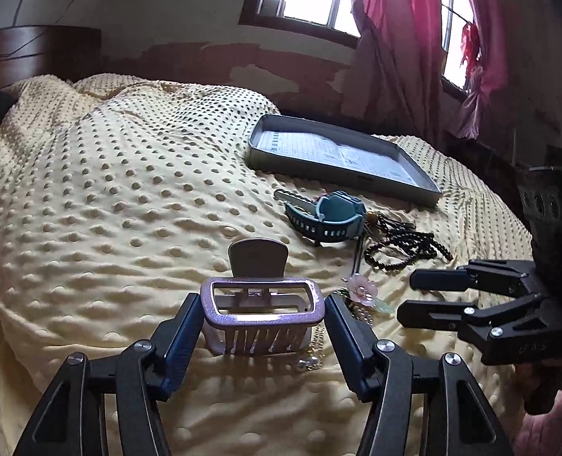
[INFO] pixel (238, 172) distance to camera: 27.8 centimetres.
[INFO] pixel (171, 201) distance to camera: 18.8 centimetres.
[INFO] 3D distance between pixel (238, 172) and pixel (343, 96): 115.9 centimetres.
